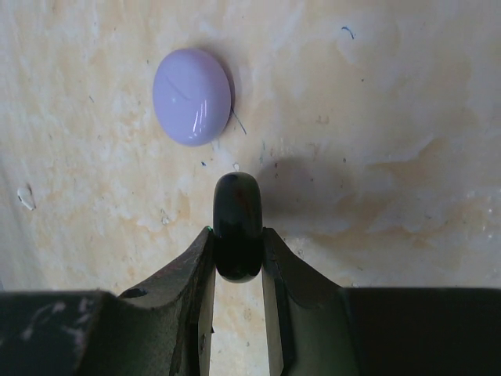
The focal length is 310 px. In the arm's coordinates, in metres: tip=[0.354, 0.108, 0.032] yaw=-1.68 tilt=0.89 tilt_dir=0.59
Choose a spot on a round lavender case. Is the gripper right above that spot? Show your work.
Round lavender case: at (192, 97)
Going straight down, the gripper lands at: (264, 222)
Error right in the image ≈ -0.027 m
Error up in the image ≈ 0.063 m
Image right, in the arm's axes = (cos(yaw), sin(yaw)) = (cos(-1.68), sin(-1.68)) = (-0.109, -0.994)
Image up, in the arm's axes = (-sin(yaw), cos(yaw)) = (0.994, -0.109)
Move = error right × image right + error up × image up = -0.027 × (-0.109, -0.994) + 0.063 × (0.994, -0.109) = (0.066, 0.020) m
Target = tip + move = (0.354, 0.108) + (0.066, 0.020) = (0.420, 0.128) m
Length of the move = √(0.066² + 0.020²) = 0.069 m
Lined up (within 0.02 m)? 0.069 ≥ 0.02, so no
